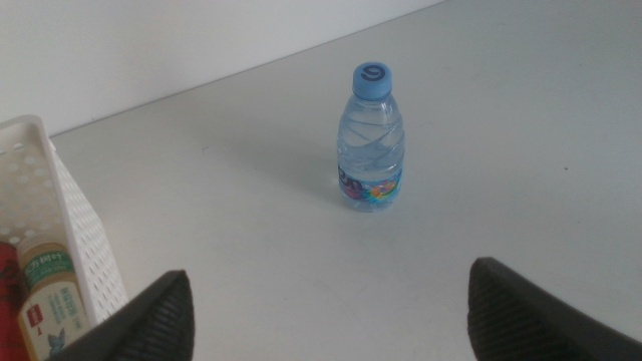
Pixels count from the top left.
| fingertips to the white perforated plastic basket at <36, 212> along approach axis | 29 centimeters |
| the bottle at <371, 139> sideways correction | Right by 4 centimeters |
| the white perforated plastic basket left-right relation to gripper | Left |
